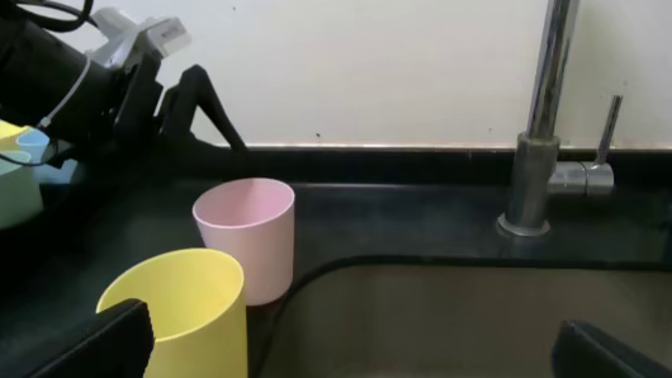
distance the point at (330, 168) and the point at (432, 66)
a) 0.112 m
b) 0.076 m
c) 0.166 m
c) 0.166 m
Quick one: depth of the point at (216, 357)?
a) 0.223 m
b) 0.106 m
a) 0.223 m
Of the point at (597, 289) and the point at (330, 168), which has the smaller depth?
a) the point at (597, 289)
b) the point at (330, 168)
a) the point at (597, 289)
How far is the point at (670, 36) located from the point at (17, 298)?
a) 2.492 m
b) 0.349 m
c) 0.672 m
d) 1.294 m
c) 0.672 m
